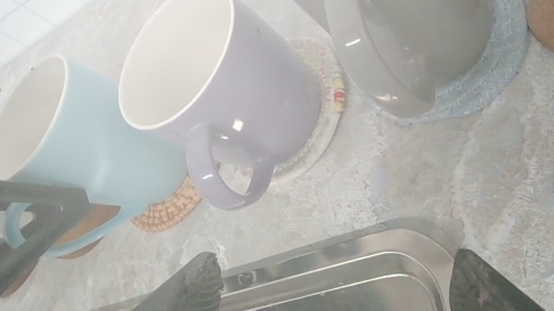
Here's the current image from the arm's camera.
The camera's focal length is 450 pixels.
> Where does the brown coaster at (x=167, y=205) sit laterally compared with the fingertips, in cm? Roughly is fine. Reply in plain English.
Probably 12 cm to the left.
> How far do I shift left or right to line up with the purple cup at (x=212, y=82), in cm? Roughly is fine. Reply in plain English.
6 cm to the left or so.
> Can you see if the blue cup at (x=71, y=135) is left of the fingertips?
Yep
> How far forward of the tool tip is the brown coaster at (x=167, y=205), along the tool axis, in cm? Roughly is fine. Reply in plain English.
Around 19 cm forward.
